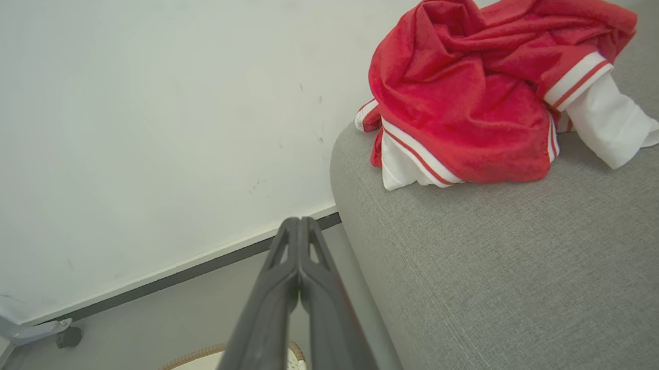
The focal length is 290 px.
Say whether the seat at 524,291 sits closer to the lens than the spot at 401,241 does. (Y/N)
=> Y.
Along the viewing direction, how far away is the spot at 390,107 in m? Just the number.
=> 0.298
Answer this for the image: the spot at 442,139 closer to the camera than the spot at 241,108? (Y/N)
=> Y.
